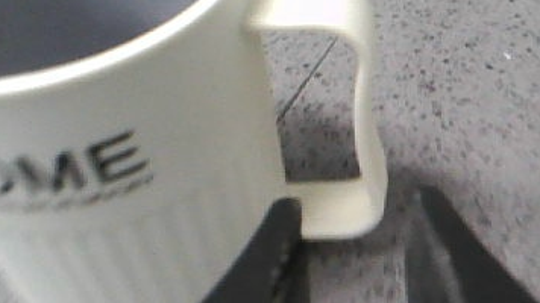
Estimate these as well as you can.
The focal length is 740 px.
### How far should the hand move laterally to line up with the cup near (62, 49) (mm)?
74 to the left

### How far ahead of your fingertips is the cup near (62, 49), counting only the way the gripper faces (mm)? Digits only.
77

